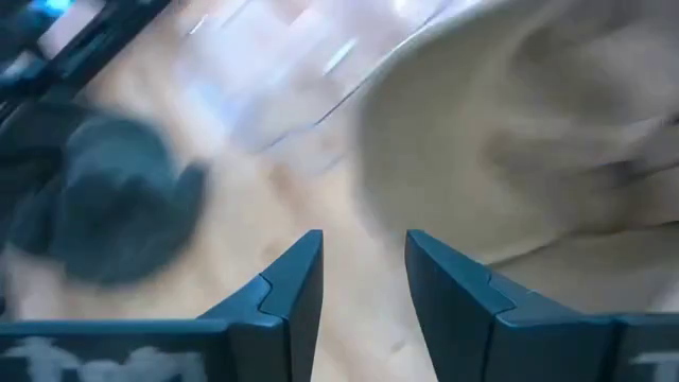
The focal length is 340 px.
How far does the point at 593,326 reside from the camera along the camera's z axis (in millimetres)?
40

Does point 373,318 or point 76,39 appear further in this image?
point 76,39

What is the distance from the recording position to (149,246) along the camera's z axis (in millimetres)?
397

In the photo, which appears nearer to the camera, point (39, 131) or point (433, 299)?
point (433, 299)

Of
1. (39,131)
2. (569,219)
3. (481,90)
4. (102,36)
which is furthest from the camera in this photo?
(102,36)

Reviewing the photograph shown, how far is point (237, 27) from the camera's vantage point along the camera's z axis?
1.494 ft

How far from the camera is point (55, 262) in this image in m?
0.43

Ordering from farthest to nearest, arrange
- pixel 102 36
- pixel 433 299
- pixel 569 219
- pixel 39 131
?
pixel 102 36 > pixel 39 131 > pixel 569 219 > pixel 433 299

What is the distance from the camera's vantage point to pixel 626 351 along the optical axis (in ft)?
0.12

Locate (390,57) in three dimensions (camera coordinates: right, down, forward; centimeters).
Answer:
(2.4, -6.3, 16.3)

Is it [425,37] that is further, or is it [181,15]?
[181,15]

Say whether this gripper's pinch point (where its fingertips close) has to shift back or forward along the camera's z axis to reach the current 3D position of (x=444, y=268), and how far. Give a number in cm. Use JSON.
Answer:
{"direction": "back", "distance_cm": 3.1}

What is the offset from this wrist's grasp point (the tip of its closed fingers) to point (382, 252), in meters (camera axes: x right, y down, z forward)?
(0.029, 0.037, 0.211)

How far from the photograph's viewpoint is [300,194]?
0.36m

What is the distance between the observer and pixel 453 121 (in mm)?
211

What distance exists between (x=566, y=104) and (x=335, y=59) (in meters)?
0.25

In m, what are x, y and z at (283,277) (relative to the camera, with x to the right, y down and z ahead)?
(-0.011, 0.018, 0.072)

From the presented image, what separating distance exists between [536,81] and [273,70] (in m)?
0.30

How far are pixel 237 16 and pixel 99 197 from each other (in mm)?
288

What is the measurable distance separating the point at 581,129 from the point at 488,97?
64 millimetres

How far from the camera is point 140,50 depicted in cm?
50.2

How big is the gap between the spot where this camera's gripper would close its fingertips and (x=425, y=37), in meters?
0.10

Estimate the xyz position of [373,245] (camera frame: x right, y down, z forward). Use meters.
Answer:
(0.033, 0.050, 0.324)

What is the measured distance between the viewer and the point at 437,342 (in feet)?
0.27

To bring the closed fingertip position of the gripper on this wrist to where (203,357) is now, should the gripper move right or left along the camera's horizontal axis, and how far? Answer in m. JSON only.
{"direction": "left", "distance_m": 0.024}

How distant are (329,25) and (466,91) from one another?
10.40 inches

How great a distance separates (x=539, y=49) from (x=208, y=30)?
42.4 centimetres
